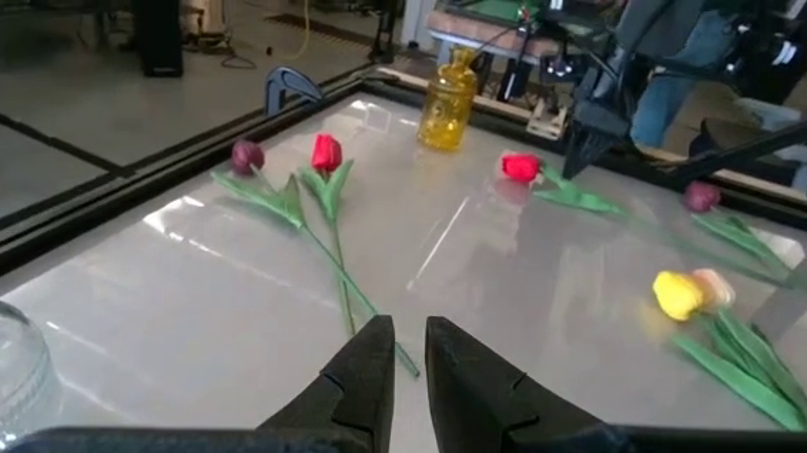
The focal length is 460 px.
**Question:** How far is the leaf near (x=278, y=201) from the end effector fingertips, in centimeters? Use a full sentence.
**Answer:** Right now, the leaf near (x=278, y=201) is 35.6 cm from the gripper tips.

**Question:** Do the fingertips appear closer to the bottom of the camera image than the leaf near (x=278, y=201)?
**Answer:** Yes.

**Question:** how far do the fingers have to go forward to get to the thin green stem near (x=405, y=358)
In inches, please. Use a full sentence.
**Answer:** The remaining forward travel before the fingers are even with the thin green stem near (x=405, y=358) is 7.3 in.

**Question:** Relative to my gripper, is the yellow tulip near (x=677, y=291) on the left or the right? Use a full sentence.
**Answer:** To reach the yellow tulip near (x=677, y=291), the hand has to go right.

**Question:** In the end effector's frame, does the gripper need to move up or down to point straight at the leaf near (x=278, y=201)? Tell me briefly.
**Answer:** You'd move down.

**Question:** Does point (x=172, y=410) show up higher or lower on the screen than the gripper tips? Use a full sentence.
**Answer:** Point (x=172, y=410) is lower in the image.

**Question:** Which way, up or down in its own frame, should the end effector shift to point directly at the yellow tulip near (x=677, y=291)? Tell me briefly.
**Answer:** It's down.

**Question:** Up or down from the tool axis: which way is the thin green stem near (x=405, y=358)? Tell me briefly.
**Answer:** Go down.

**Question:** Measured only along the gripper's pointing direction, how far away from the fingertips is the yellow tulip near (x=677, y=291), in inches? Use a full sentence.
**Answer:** The remaining forward travel before the fingers are even with the yellow tulip near (x=677, y=291) is 11.0 in.

